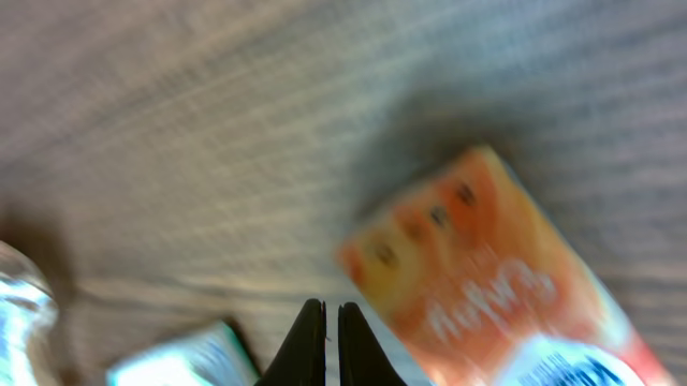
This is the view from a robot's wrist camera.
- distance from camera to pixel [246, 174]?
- That's 13.6 cm.
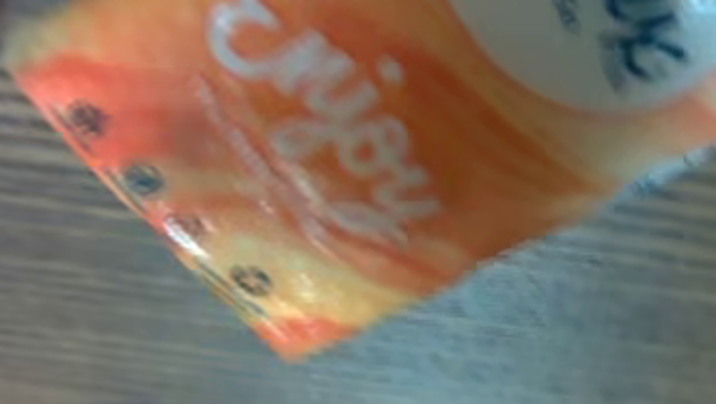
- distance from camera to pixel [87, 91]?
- That's 7.9 cm.
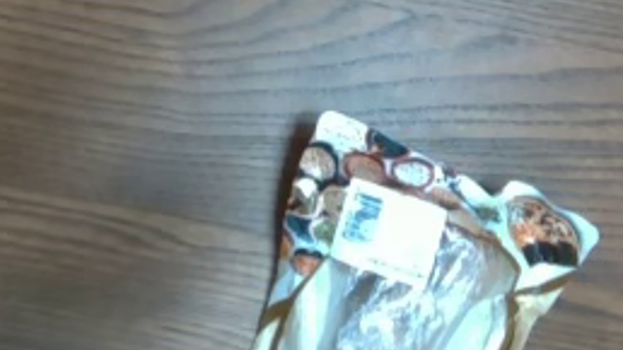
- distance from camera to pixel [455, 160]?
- That's 41.0 cm.
